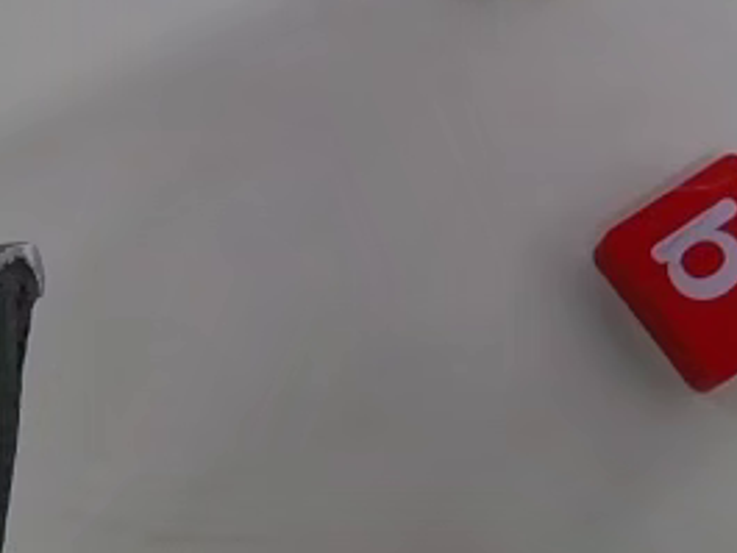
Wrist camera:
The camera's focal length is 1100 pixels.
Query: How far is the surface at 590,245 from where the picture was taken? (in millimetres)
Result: 186 mm.
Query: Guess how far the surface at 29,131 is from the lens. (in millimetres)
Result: 181 mm.
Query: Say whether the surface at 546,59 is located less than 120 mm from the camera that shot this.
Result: Nope.
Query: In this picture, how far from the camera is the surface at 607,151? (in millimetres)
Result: 193 mm.
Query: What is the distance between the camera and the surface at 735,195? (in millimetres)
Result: 184 mm.
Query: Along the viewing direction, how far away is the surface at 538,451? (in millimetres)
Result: 171 mm.
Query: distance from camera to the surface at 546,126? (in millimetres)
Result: 194 mm.
